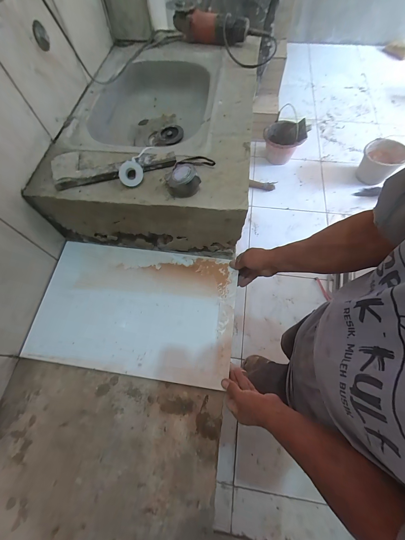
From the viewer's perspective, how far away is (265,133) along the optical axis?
168.1cm

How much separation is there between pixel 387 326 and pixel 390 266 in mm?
73

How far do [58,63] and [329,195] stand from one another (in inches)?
64.58

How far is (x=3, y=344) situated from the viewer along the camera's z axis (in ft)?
1.620

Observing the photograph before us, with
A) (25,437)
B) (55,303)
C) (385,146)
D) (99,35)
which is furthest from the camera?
(385,146)

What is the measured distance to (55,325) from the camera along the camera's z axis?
560 mm

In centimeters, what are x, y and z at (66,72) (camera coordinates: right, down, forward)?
(-36.4, -52.8, 60.0)

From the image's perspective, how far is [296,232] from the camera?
1.516 m

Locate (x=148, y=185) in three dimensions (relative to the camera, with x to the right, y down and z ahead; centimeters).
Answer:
(-12.1, -19.1, 50.4)

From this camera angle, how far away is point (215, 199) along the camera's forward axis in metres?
0.477

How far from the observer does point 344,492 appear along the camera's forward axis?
28.1cm

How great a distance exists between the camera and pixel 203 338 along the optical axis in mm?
527

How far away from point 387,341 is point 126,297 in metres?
0.512

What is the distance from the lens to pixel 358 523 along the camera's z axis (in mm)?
254

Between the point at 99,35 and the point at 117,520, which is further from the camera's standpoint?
the point at 99,35

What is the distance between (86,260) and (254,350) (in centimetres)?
94.3

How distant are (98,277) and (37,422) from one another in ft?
1.104

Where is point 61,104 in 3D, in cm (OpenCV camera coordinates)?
(-37.3, -43.7, 59.3)

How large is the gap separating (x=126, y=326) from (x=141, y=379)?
12.6 cm

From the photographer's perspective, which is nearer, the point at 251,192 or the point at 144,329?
the point at 144,329

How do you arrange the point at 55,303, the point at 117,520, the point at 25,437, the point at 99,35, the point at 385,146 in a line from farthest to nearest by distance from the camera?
the point at 385,146 → the point at 99,35 → the point at 55,303 → the point at 25,437 → the point at 117,520

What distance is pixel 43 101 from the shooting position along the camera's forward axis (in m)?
0.546

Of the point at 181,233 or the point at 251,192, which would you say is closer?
the point at 181,233
